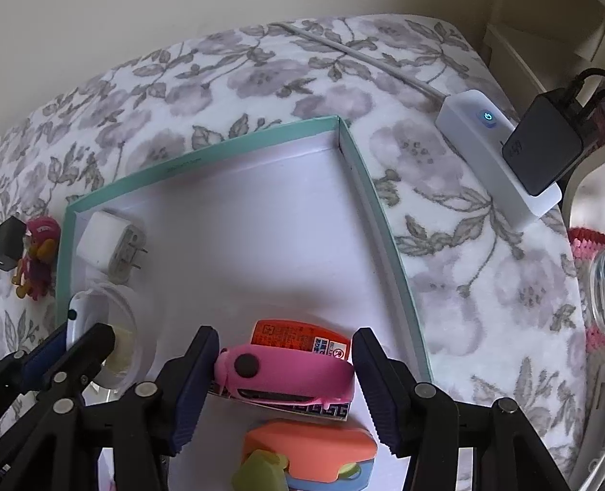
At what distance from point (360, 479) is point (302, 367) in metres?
0.09

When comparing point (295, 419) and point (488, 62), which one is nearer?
point (295, 419)

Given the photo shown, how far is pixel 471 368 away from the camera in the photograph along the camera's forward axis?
151mm

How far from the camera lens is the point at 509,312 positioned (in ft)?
0.53

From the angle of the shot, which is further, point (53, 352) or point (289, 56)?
point (289, 56)

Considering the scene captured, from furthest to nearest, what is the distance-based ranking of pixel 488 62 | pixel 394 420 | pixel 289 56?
pixel 488 62 > pixel 289 56 > pixel 394 420

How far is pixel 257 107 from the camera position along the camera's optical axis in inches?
9.42

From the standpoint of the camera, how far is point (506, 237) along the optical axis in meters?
0.18

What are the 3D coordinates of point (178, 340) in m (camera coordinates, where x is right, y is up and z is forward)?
(-0.079, -0.061, 0.172)

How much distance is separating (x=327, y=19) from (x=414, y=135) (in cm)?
21.6

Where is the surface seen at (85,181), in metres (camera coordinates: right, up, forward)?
(-0.217, 0.067, 0.236)

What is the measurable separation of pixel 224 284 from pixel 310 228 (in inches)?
2.59

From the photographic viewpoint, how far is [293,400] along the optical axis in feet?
0.32

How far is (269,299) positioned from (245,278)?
2.1 centimetres

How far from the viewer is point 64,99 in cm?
31.2

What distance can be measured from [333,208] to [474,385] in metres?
0.15

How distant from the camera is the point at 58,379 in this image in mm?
78

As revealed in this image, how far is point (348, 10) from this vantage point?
0.30 meters

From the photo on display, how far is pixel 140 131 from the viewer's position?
247 mm

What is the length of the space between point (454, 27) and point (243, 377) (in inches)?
17.68

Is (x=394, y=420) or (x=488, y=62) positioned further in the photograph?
(x=488, y=62)

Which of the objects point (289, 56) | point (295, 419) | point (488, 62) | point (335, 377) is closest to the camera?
point (335, 377)

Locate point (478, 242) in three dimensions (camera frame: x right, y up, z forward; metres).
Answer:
(0.122, 0.003, 0.180)
